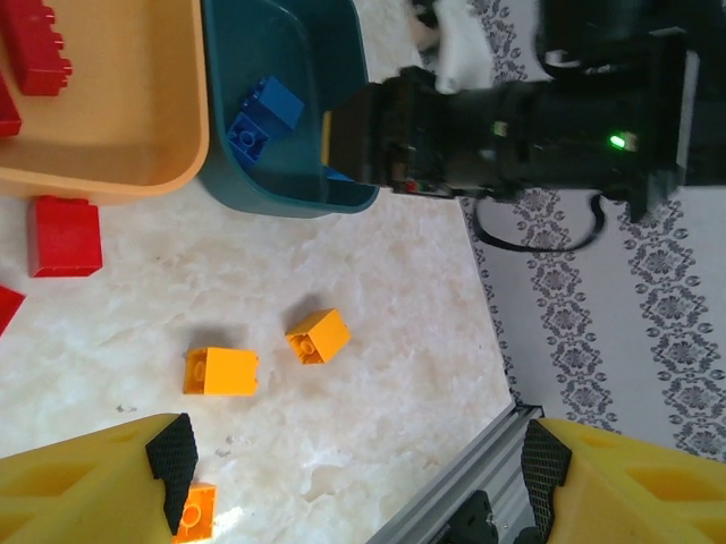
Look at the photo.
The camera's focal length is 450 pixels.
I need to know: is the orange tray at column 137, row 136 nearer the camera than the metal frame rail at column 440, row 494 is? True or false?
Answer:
true
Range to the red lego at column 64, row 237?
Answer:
9.8in
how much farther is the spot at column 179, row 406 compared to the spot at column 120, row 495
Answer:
9.5in
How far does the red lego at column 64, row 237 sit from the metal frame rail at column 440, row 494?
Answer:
17.4in
